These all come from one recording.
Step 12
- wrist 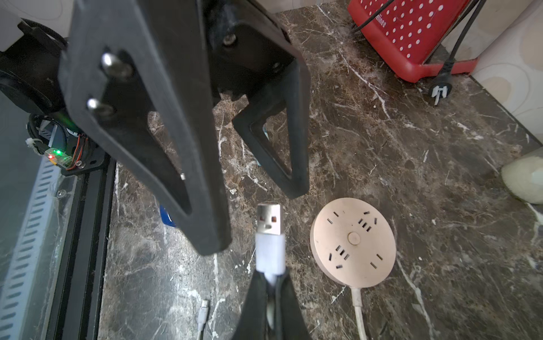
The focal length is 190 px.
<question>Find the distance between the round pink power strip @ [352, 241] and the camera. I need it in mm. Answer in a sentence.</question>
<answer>That's 237 millimeters.</answer>
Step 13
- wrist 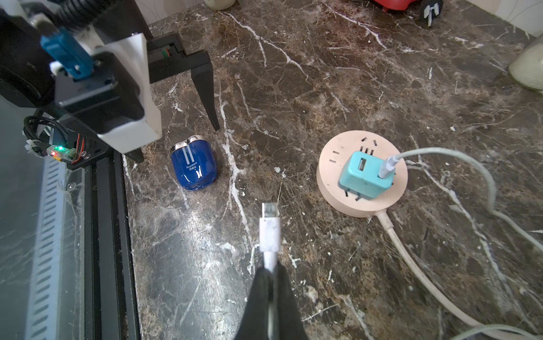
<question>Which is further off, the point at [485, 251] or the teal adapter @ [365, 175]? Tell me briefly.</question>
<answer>The point at [485, 251], by depth.</answer>
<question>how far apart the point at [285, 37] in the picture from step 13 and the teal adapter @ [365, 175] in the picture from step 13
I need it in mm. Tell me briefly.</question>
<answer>Around 342 millimeters, point to point.</answer>
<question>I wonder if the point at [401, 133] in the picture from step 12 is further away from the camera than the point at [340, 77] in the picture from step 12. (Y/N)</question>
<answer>N</answer>
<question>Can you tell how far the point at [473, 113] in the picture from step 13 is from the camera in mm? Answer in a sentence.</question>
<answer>I'd say 273 millimeters.</answer>
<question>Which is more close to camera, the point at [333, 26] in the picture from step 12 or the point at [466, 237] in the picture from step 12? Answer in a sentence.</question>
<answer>Pretty sure it's the point at [466, 237] in the picture from step 12.</answer>
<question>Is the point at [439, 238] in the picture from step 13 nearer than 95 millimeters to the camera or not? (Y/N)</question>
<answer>N</answer>
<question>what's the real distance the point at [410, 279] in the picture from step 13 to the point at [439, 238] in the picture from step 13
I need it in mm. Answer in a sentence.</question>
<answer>The distance is about 58 millimeters.</answer>
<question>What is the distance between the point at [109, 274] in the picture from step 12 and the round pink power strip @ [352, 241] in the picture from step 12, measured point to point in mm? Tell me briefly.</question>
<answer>approx 328 millimeters</answer>
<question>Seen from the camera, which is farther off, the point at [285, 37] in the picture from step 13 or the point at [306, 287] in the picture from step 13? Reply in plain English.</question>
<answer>The point at [285, 37] in the picture from step 13, by depth.</answer>
